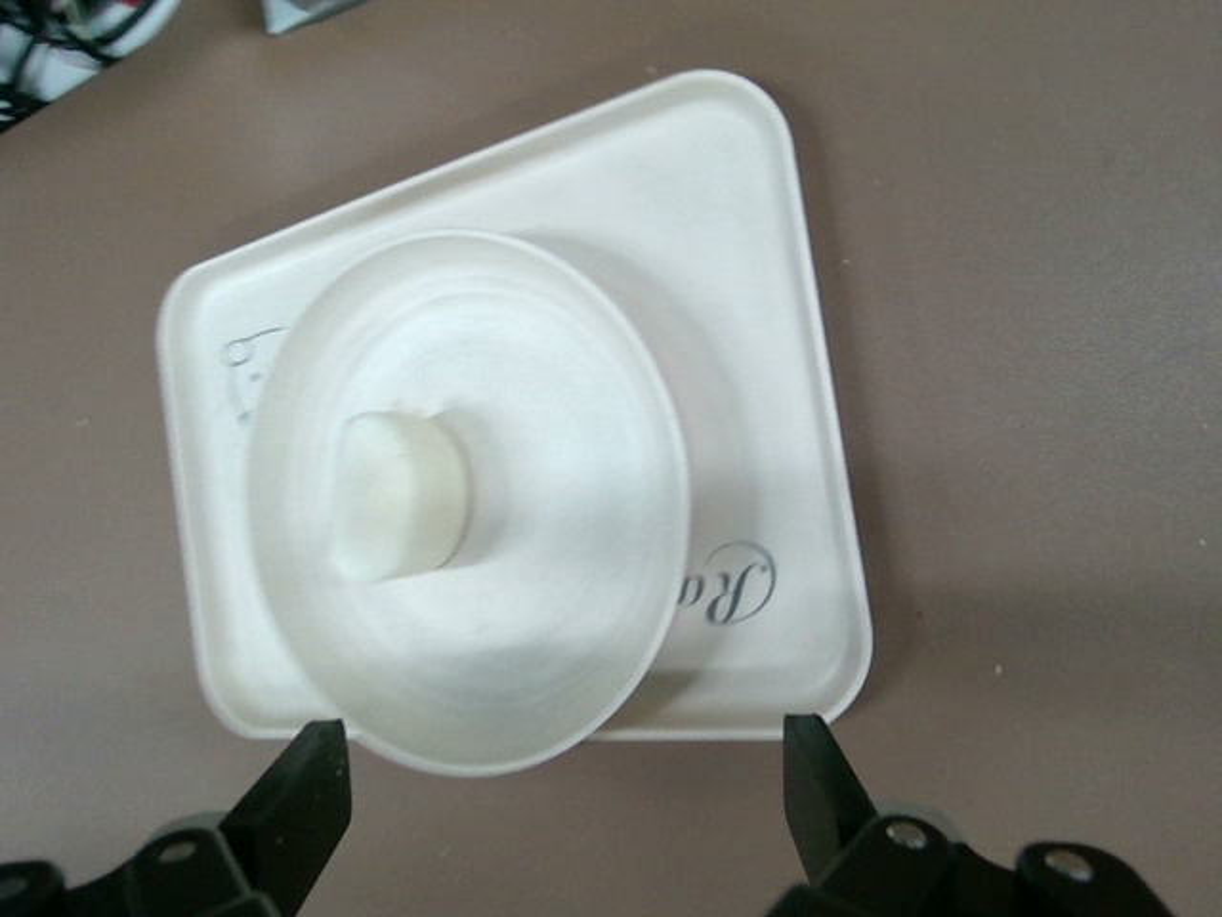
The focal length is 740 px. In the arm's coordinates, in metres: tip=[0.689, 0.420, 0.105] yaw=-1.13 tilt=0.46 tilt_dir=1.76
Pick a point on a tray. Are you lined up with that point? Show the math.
Tray: at (663, 190)
Spot straight below the gripper: (709, 630)
Gap right in the picture ≈ -0.014 m
Gap up in the picture ≈ 0.154 m
Picture right, in the arm's axes = (cos(yaw), sin(yaw)) = (cos(-1.13), sin(-1.13)) = (0.427, -0.904)
Picture up, in the arm's axes = (-sin(yaw), cos(yaw)) = (0.904, 0.427)
Move = gap right * picture right + gap up * picture up = -0.014 * (0.427, -0.904) + 0.154 * (0.904, 0.427) = (0.133, 0.078) m
New position = tip + move = (0.689, 0.420) + (0.133, 0.078) = (0.822, 0.498) m
Length of the move = sqrt(0.133^2 + 0.078^2) = 0.154 m
Lined up (within 0.02 m)? 0.154 >= 0.02, so no
